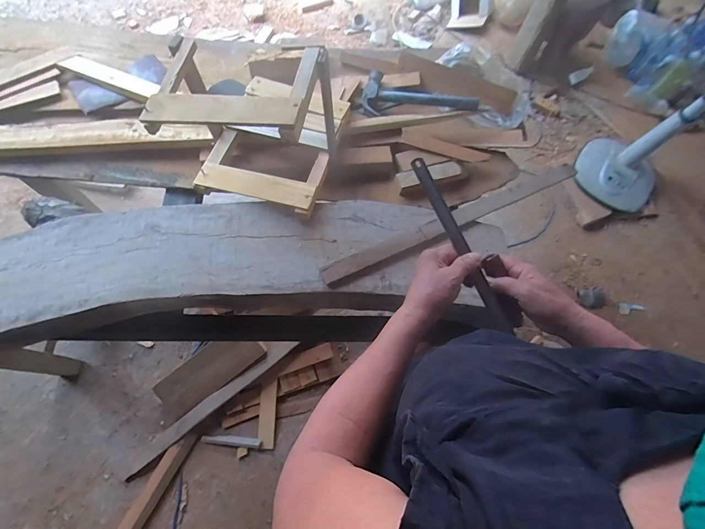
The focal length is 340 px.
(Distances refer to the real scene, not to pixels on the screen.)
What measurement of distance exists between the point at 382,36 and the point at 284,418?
2.073 metres

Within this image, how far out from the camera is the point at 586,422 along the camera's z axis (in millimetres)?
183

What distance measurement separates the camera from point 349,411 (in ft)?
1.023

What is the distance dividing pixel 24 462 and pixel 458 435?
56.78 inches

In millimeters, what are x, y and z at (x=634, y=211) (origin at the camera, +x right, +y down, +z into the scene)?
(1356, -253, 1648)

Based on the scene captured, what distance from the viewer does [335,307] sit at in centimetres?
56.8

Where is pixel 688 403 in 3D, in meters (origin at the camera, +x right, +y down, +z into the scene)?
(0.174, 0.072, 0.178)

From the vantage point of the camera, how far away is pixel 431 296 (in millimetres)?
385

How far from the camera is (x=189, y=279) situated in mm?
515

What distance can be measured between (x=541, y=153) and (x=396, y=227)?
1522 mm

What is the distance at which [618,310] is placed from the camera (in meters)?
1.480

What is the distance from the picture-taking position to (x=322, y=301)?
0.550 metres

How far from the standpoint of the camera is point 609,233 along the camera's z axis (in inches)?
64.89

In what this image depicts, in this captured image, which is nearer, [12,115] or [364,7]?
[12,115]

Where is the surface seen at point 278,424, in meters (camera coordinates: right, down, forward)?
(-0.246, 0.531, 1.139)

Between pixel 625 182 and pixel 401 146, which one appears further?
pixel 625 182

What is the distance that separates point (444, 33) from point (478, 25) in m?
0.241

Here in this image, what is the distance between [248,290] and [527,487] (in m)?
0.444

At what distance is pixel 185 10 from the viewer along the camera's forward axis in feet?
6.962

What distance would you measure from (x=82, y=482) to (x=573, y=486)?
139.7 centimetres

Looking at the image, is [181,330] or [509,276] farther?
[181,330]

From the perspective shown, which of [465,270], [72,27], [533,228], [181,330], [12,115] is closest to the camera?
[465,270]

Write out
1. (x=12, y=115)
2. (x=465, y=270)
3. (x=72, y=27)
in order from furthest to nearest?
(x=72, y=27) > (x=12, y=115) > (x=465, y=270)
